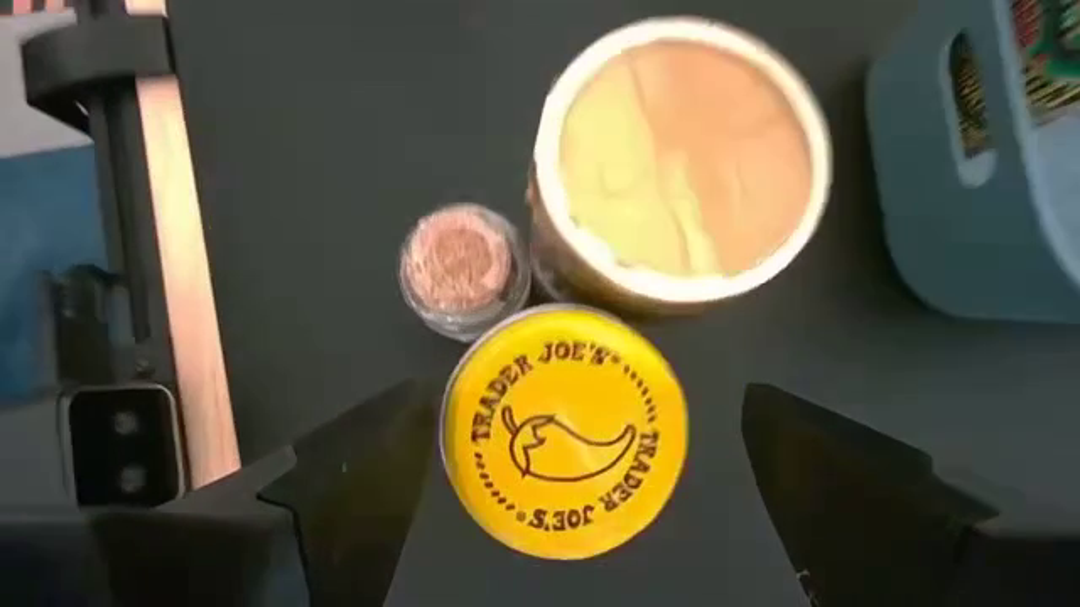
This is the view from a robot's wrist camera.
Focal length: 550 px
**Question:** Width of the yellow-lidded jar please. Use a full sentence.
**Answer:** To fit around the yellow-lidded jar, the fingers should spread 4.8 cm.

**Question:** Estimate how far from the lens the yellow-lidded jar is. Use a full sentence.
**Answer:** Looking through the camera, the yellow-lidded jar is about 10.4 cm away.

